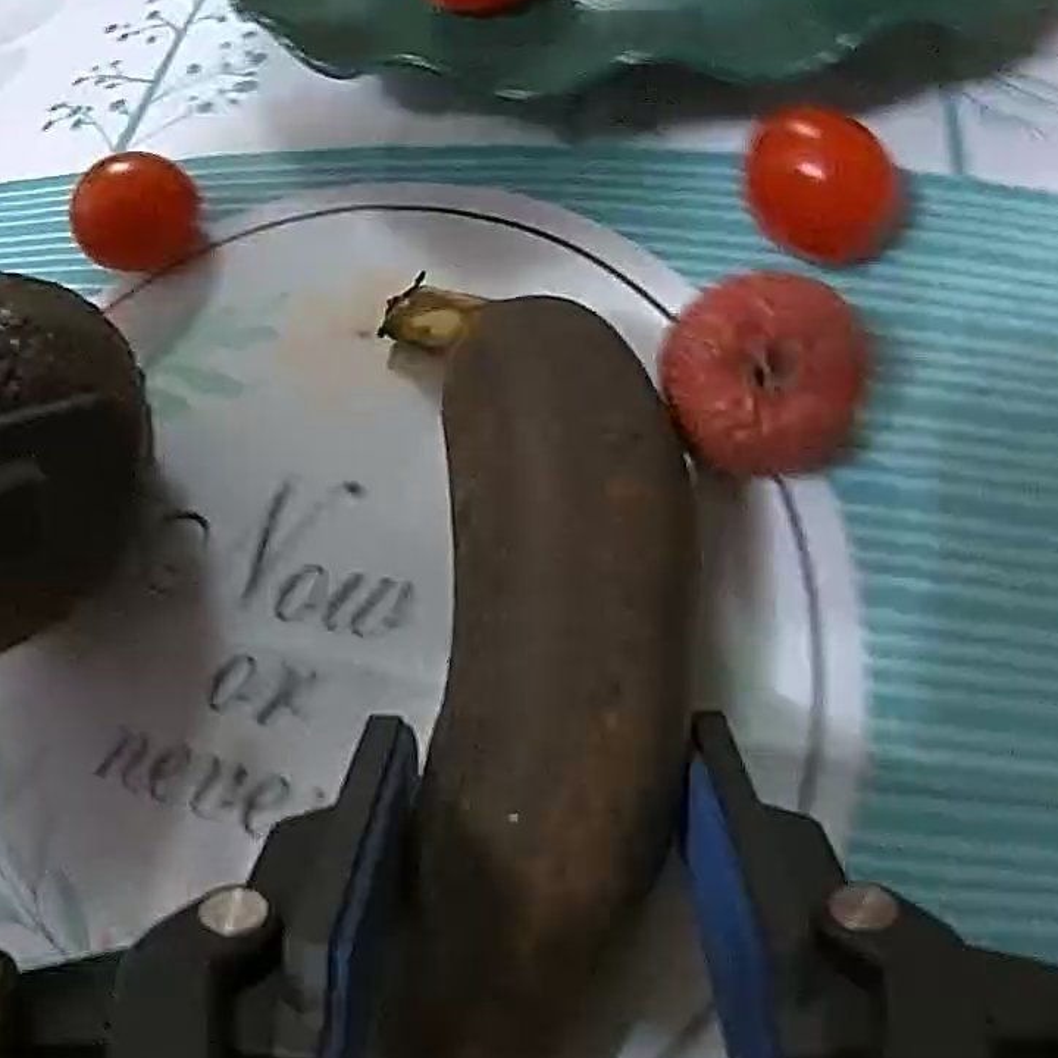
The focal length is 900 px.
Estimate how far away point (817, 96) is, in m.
0.17
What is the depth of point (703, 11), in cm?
17.6
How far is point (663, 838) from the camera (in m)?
0.11
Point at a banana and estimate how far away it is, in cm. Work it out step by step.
Location: (540, 669)
Opposite edges: (426, 750), (681, 795)
Apparent span = sqrt((681 - 426)**2 + (795 - 750)**2) = 259 px
Actual span ~ 3.3 cm
Distance from the camera = focal length * actual span / apparent span = 900 * 3.3 / 259 = 11.5 cm
